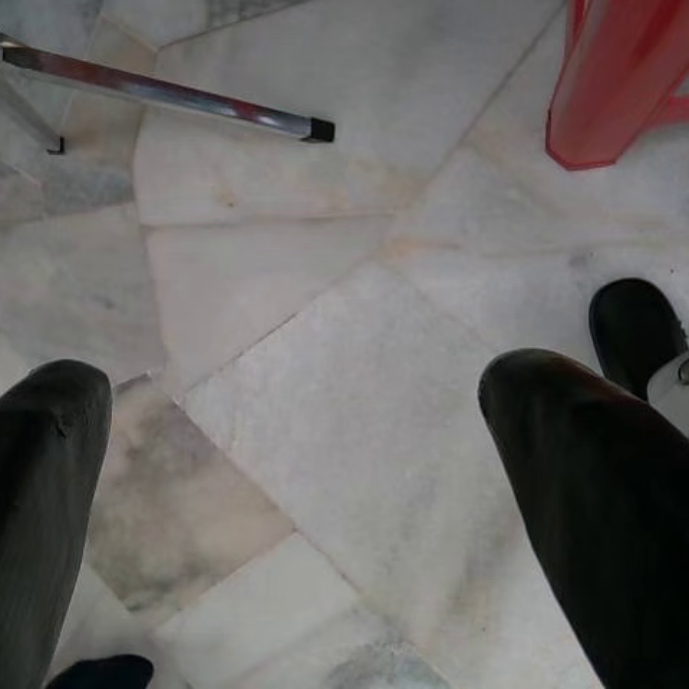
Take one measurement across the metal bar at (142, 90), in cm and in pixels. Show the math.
Real size ≈ 33.9 cm
Edges: (3, 55), (333, 138)
Size in pixels = √((333 − 3)² + (138 − 55)²) = 340 px
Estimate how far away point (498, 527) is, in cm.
61.1
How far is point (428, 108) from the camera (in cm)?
60.8
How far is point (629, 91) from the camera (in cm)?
37.4
